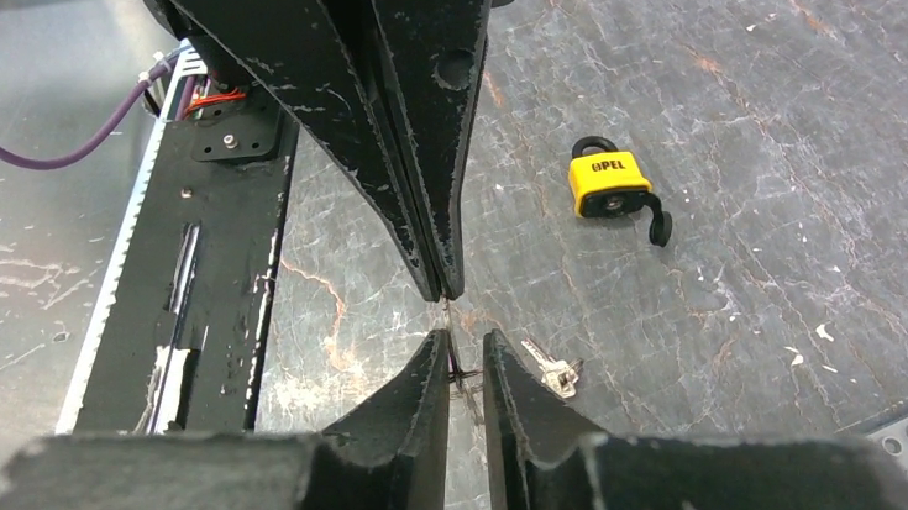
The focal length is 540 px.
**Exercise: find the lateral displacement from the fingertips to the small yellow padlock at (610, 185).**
right by 9.2 cm

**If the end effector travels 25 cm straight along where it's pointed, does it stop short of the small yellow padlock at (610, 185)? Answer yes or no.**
no

